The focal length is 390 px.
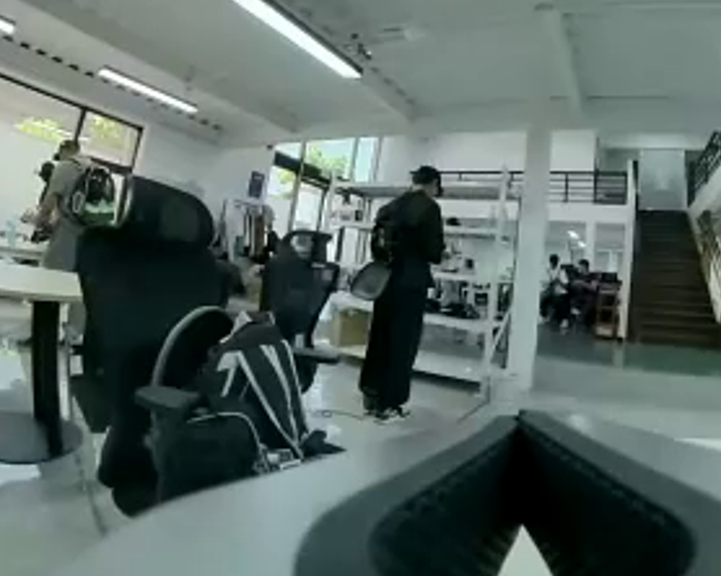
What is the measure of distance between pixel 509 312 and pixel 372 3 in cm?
295.7

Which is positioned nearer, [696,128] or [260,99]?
[696,128]

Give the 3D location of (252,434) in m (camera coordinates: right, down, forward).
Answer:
(-0.203, 0.263, 0.750)

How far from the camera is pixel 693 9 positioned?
1.495 meters

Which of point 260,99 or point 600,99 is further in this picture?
point 260,99

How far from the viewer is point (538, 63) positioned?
2.783 m

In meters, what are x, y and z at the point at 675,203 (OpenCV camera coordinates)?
(3.959, -1.011, 3.826)

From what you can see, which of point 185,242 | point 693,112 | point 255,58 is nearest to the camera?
point 185,242

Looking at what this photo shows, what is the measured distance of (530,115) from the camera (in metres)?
3.452

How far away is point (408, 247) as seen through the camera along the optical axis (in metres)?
2.601

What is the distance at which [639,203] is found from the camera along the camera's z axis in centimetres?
408.9

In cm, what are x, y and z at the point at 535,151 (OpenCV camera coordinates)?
(166.4, -134.7, 343.7)

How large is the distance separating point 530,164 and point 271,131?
3375 mm

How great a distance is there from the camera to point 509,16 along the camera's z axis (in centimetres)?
229.4

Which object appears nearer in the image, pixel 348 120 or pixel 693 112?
pixel 693 112

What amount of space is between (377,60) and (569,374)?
3621mm

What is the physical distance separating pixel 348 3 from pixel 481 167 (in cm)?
271.3

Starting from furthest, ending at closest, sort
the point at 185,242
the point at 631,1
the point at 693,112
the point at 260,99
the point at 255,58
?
the point at 260,99, the point at 255,58, the point at 693,112, the point at 631,1, the point at 185,242

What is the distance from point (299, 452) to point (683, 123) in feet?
12.947

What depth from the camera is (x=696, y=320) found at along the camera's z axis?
373.8cm

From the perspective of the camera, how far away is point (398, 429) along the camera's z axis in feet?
8.570

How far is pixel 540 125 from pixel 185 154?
4.636 meters

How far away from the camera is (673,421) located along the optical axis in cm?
233.2
